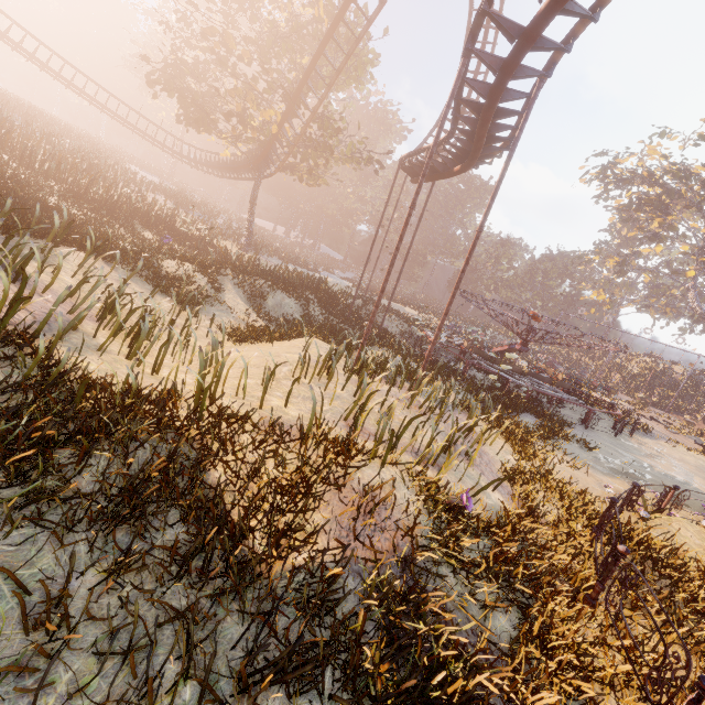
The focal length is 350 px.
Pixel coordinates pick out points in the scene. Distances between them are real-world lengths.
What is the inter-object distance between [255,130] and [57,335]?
24.4m

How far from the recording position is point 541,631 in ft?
15.6

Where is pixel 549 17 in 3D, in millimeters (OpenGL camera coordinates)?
(3931, 6706, -7047)

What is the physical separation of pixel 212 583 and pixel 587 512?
8.19 m

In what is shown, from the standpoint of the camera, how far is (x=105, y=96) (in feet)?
234

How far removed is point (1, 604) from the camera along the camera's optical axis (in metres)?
2.61

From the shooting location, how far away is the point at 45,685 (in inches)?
90.5

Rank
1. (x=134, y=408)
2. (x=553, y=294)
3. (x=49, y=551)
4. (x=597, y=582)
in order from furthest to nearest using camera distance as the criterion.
(x=553, y=294), (x=597, y=582), (x=134, y=408), (x=49, y=551)

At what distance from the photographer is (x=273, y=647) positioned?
2.86 meters

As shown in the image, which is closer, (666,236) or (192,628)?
(192,628)

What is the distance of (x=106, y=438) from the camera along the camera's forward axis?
433cm

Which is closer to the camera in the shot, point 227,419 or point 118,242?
point 227,419

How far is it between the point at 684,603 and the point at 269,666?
7830mm

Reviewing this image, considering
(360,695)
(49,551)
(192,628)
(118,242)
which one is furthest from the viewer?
(118,242)

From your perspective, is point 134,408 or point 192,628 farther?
point 134,408

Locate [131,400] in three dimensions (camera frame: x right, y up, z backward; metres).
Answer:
(-3.04, -0.66, -4.86)

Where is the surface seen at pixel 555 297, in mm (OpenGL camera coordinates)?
(39531, 10606, -68562)

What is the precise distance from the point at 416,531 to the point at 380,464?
3.88ft

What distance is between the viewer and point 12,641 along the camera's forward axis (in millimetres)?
2467

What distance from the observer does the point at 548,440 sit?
12.2m

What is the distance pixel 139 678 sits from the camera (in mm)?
2510

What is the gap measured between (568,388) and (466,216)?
63.0 metres

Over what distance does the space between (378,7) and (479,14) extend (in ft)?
44.2
